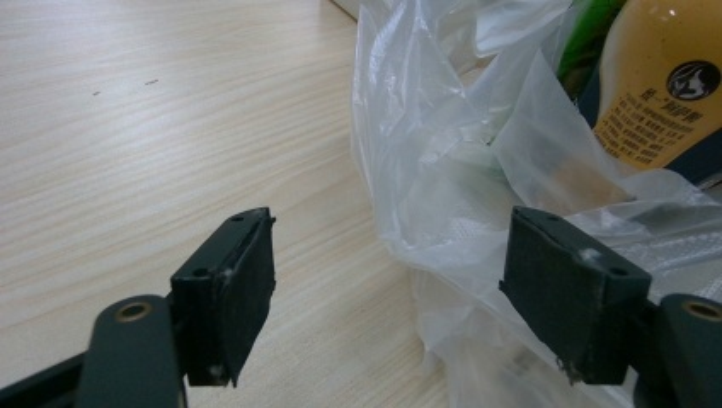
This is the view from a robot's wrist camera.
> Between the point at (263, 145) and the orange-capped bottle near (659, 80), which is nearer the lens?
The orange-capped bottle near (659, 80).
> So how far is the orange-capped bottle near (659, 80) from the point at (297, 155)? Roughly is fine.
~171 mm.
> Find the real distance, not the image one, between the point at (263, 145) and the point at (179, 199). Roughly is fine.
~59 mm.
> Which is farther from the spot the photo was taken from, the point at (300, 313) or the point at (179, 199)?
The point at (179, 199).
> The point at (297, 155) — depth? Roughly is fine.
~222 mm.
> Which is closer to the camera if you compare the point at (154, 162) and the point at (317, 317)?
The point at (317, 317).
